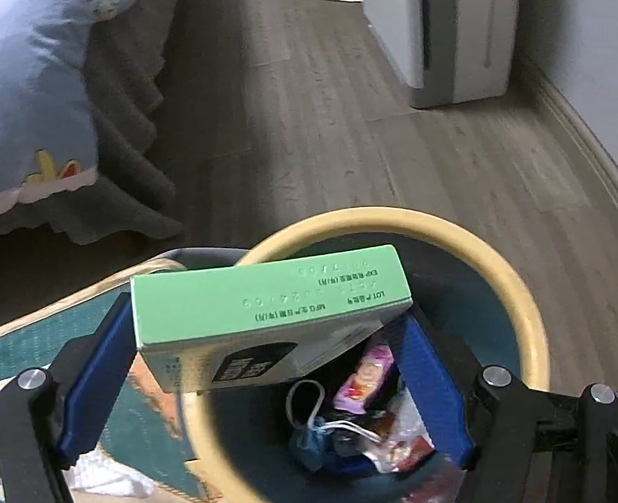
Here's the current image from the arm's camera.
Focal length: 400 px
- Which is the more distant of the point at <67, 139> and the point at <443, 424>?
- the point at <67, 139>
- what depth is the point at <340, 372> at
Answer in mm.
- about 427 mm
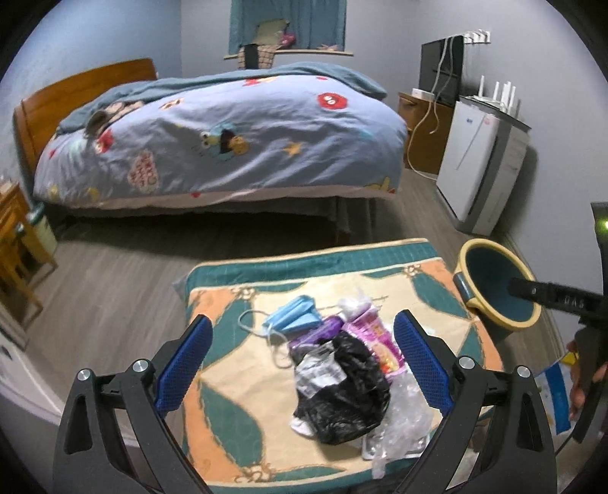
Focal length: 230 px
- Which is the more distant of the point at <267, 450> and the point at <156, 174>?
- the point at <156, 174>
- what depth is the point at <103, 273> at
Answer in mm.
- about 690 mm
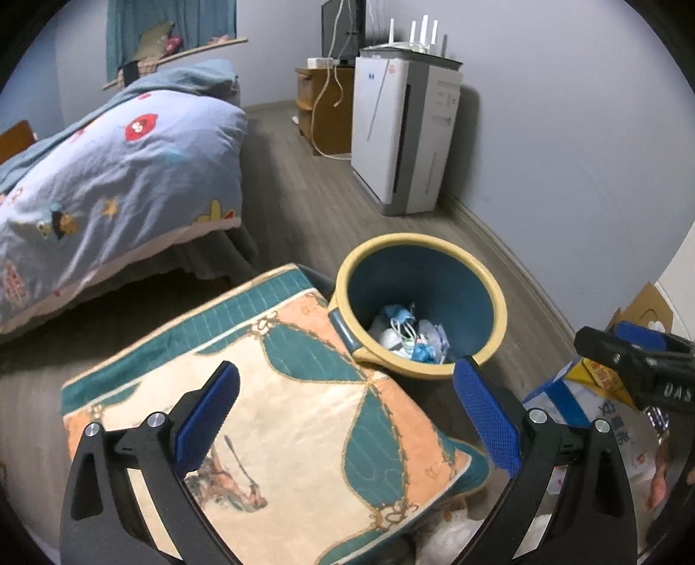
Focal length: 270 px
- Which is the more distant of the point at <475, 389> and the point at <442, 490>?
- the point at <442, 490>
- what depth is the point at <247, 176> at
Answer in mm.
- about 1156 mm
